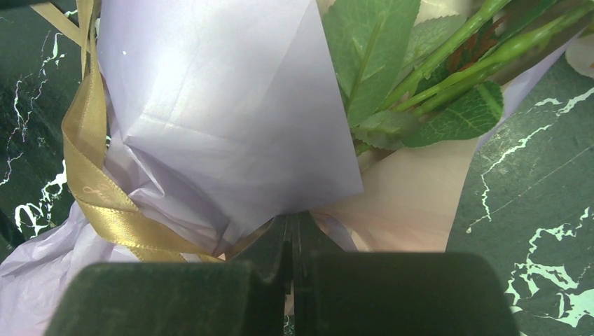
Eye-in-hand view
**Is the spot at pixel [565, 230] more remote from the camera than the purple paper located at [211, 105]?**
yep

